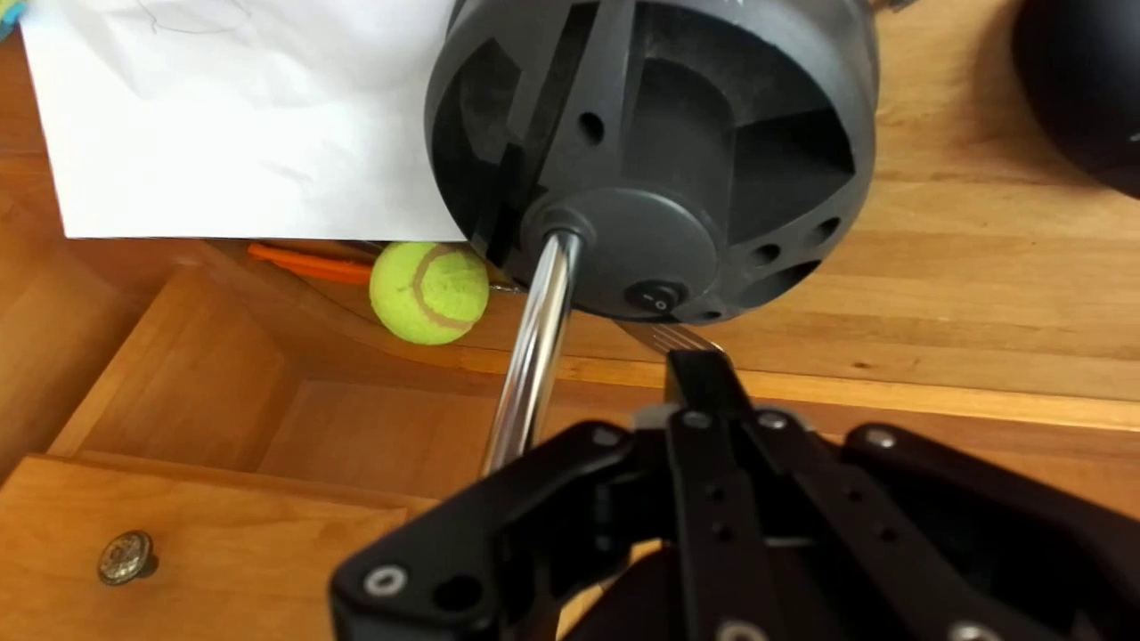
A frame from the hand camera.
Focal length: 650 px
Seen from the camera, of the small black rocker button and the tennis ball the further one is the tennis ball.
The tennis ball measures 0.06 meters across.
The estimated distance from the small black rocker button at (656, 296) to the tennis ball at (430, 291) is 0.14 meters.
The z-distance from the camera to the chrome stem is 0.18 meters.
